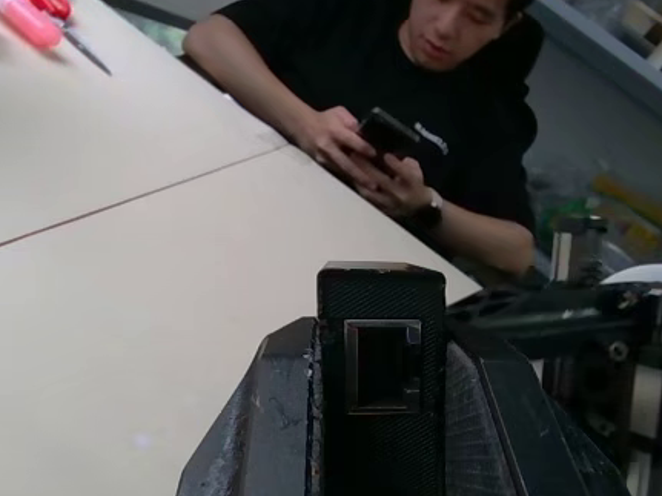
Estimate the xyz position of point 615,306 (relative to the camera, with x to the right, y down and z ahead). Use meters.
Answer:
(0.071, 0.015, 0.151)

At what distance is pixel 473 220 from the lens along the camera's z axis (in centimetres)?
92.8

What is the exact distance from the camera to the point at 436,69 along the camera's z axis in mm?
1006

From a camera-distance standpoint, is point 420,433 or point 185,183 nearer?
point 420,433

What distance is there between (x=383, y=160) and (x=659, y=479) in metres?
0.690

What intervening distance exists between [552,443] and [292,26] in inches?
37.92

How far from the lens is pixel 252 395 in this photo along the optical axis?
0.073m

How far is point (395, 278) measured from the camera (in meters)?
0.095

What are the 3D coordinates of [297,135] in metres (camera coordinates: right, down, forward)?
(-0.047, -0.154, 0.851)

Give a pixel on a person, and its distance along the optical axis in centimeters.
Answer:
(443, 92), 100.7 centimeters

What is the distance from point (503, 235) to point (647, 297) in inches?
32.56

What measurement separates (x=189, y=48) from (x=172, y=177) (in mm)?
559

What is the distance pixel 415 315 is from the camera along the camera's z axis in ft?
0.309

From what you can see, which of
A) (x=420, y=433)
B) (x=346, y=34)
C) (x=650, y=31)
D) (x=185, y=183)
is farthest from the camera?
(x=650, y=31)

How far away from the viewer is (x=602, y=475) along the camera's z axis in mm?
64

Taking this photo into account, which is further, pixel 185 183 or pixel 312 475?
pixel 185 183

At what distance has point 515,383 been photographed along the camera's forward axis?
0.074m

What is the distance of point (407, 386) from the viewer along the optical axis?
0.091 metres
